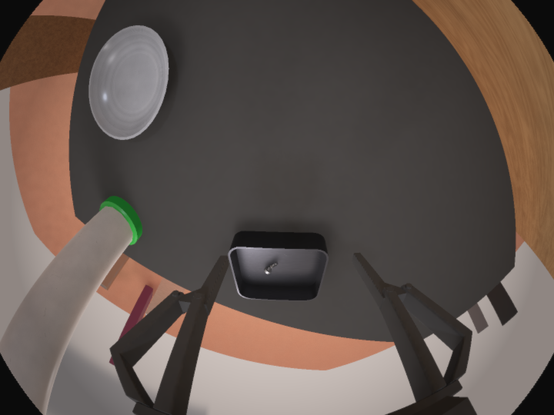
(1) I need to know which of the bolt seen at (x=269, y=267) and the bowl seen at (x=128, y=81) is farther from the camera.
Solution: bolt
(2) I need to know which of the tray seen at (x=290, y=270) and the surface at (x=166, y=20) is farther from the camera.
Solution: tray seen at (x=290, y=270)
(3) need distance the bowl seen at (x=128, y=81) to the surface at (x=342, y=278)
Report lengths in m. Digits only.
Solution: 0.42
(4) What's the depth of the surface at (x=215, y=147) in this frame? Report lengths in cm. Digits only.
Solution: 20
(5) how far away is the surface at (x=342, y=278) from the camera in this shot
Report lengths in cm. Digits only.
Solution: 30
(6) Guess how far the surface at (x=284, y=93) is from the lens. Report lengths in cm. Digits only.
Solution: 16
